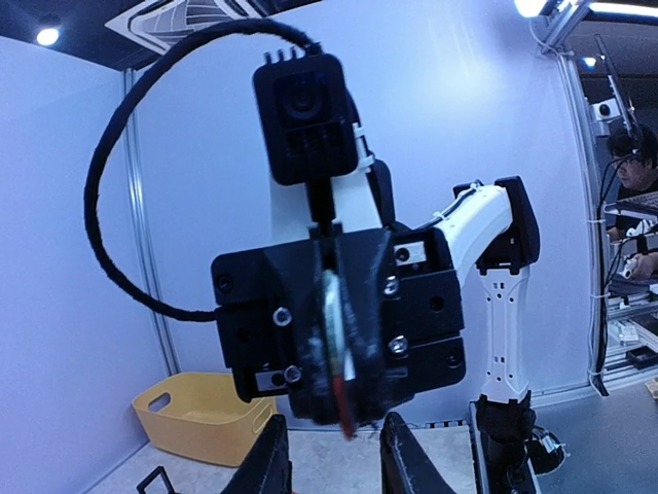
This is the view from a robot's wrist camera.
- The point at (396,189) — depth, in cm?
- Its depth is about 68.6 centimetres.
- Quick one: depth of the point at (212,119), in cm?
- 76.6 centimetres from the camera.
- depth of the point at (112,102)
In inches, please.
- Close to 30.1 inches.
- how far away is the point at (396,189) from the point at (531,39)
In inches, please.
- approx 16.9 inches
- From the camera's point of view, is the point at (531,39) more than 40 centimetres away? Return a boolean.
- True
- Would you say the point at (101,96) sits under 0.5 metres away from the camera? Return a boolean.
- False
